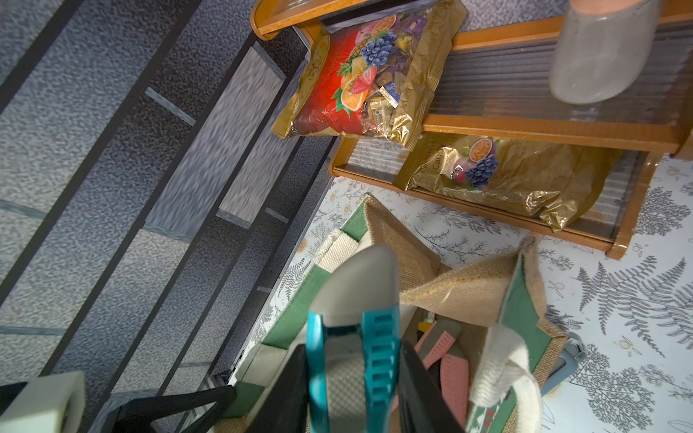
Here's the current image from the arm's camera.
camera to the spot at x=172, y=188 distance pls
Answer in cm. Its depth is about 41 cm.
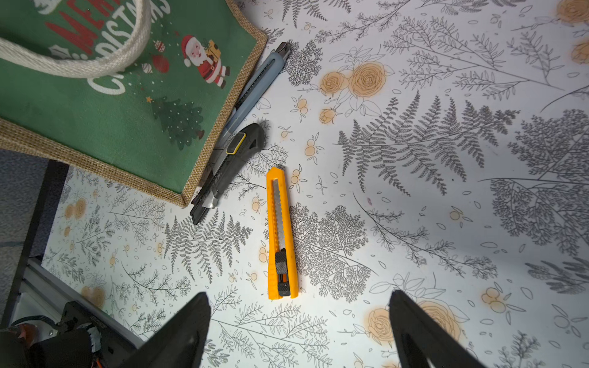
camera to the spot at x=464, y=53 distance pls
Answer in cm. Its depth is about 20 cm.
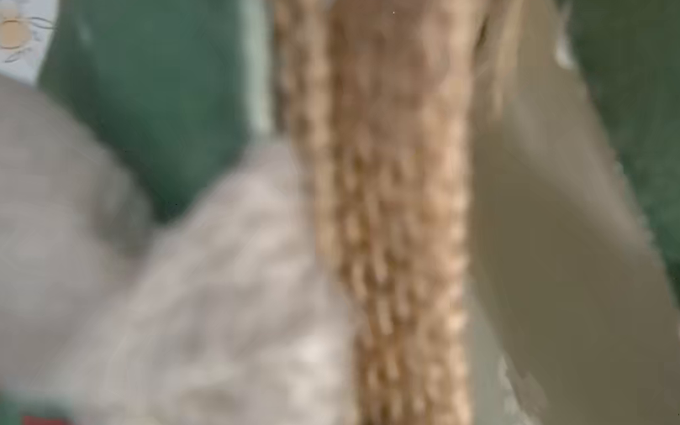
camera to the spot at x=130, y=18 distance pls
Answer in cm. Its depth is about 7 cm.
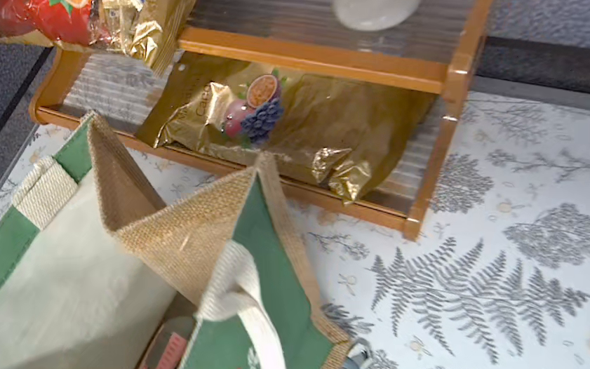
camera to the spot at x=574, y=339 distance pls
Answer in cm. Its depth is about 44 cm.
